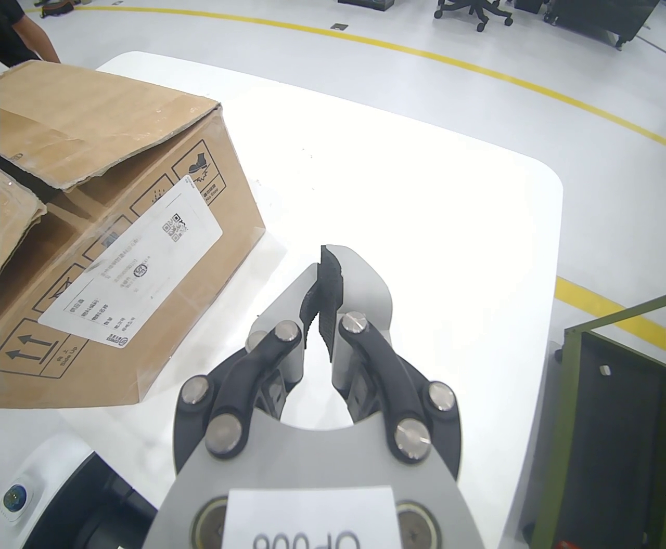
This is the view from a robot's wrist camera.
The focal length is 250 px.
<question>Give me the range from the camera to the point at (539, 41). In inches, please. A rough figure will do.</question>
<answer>71</answer>
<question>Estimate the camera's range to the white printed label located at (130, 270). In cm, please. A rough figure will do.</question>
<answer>18</answer>
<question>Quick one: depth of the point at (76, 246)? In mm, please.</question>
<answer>135</answer>
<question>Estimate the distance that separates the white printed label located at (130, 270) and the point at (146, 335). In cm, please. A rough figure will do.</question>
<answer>7</answer>
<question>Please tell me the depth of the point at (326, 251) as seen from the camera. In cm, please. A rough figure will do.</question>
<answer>12</answer>
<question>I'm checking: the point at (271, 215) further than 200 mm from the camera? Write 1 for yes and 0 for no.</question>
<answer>1</answer>
